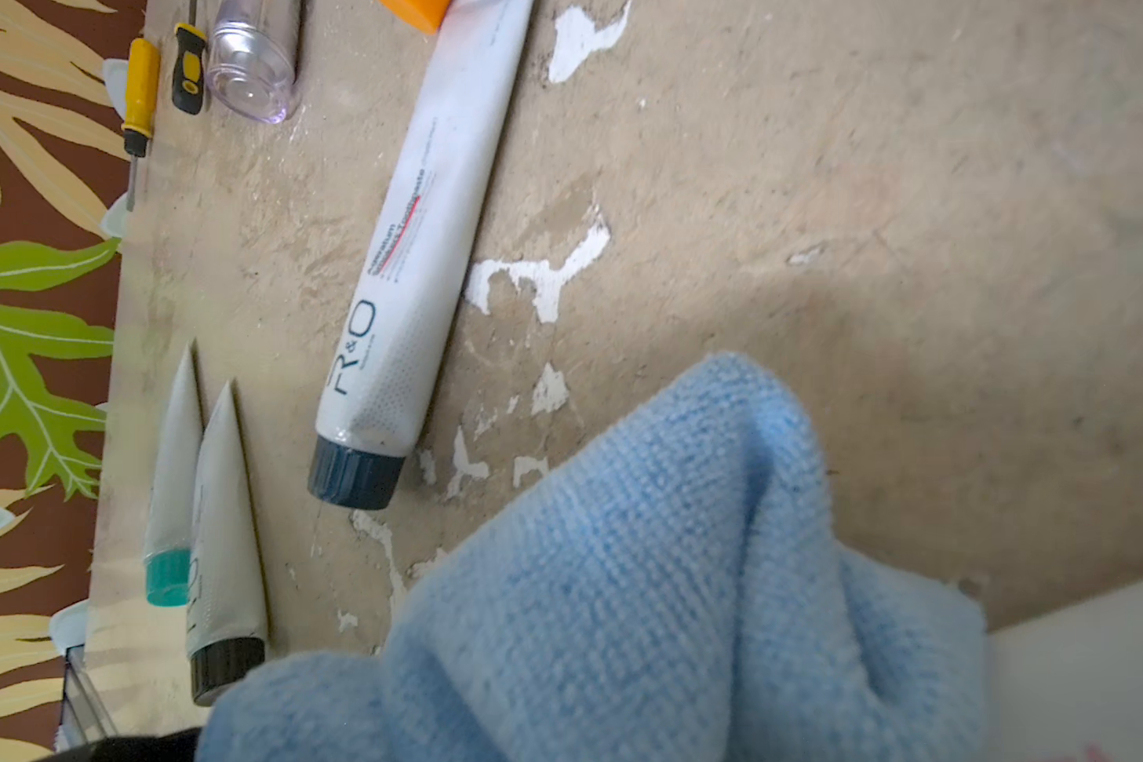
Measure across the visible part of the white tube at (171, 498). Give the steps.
Physical size ≈ 16.1 cm
Endpoints: (161, 606), (185, 349)
Apparent size = √((185 - 161)² + (606 - 349)²) = 258 px
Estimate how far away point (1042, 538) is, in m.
0.09
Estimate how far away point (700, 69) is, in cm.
13.2
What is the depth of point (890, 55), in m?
0.11
